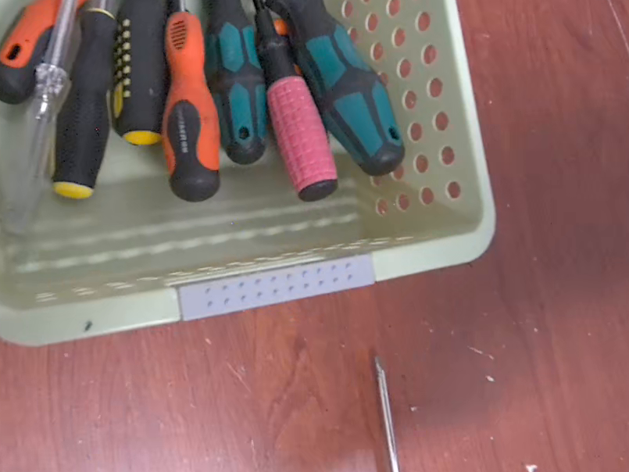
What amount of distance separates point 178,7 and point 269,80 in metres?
0.059

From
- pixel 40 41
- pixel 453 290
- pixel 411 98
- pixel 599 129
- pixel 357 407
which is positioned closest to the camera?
pixel 40 41

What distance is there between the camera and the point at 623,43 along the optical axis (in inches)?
17.34

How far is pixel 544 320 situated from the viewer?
374 millimetres

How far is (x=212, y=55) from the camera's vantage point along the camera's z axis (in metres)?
0.261

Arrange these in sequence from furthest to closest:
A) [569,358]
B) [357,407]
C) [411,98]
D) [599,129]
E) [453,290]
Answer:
[599,129] > [569,358] > [453,290] > [357,407] > [411,98]

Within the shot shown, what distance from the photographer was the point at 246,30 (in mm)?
266

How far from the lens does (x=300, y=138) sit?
0.822 feet

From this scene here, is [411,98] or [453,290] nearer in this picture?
[411,98]

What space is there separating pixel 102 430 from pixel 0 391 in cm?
5.0

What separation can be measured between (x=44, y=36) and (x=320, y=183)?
14.2cm

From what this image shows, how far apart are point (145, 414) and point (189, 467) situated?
0.106 ft

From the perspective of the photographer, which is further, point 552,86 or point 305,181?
point 552,86

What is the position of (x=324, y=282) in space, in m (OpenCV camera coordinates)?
(0.002, 0.016, 0.208)

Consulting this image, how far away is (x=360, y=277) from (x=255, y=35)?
136 mm

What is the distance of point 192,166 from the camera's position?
8.79 inches

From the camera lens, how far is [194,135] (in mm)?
225

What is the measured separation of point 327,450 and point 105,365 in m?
0.124

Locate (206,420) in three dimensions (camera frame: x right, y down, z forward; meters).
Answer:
(-0.055, 0.085, 0.259)

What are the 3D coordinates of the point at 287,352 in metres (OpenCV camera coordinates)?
(-0.017, 0.057, 0.284)

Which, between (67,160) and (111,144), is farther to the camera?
(111,144)

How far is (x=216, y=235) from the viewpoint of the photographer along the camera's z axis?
269mm

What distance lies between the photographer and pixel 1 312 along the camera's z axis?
0.147 metres
